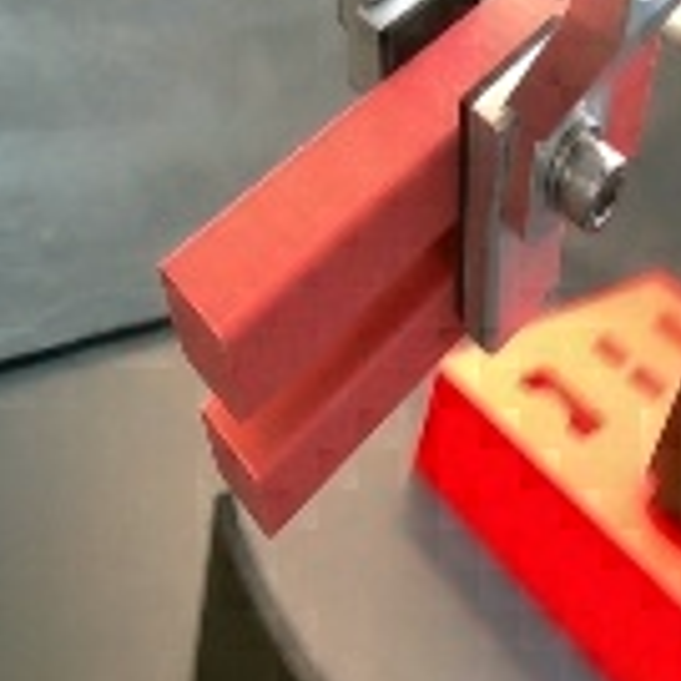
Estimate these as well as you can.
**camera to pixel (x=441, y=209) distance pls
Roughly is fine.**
around 13 centimetres

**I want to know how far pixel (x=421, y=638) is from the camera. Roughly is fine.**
around 33 centimetres

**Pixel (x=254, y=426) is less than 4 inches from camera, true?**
no

